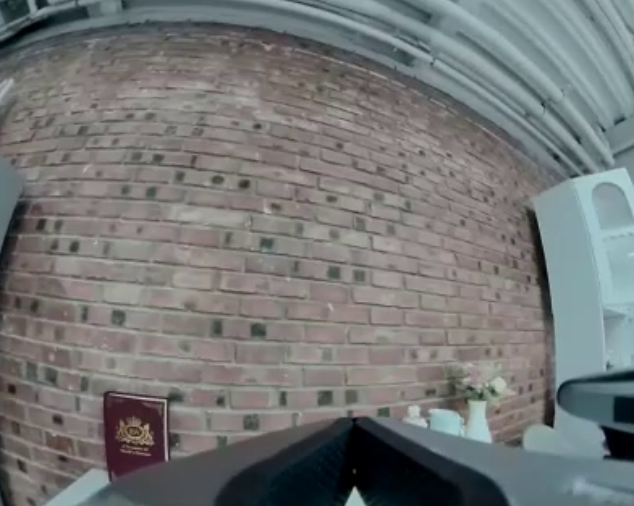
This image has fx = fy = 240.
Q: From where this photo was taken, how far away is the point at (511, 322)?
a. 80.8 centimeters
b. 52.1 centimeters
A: a. 80.8 centimeters
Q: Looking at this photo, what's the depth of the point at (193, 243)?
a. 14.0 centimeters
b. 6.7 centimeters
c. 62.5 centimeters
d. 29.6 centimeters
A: c. 62.5 centimeters
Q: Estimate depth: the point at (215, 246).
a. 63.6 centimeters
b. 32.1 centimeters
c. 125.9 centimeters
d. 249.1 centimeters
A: a. 63.6 centimeters
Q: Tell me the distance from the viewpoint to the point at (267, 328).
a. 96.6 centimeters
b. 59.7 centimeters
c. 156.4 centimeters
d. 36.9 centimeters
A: b. 59.7 centimeters
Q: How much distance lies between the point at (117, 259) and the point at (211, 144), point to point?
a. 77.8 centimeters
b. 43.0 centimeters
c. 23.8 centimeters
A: b. 43.0 centimeters
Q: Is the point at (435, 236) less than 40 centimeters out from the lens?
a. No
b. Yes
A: a. No
